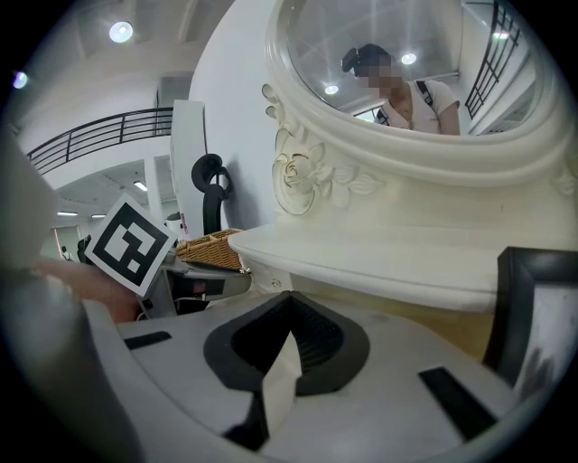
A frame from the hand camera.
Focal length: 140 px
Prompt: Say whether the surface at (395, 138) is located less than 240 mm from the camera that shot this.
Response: yes

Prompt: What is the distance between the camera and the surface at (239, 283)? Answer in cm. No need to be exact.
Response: 17 cm

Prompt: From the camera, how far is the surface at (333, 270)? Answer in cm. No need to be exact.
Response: 9 cm

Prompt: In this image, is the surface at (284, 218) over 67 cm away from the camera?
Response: no

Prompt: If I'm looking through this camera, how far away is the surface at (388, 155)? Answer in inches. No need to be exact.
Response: 5 in

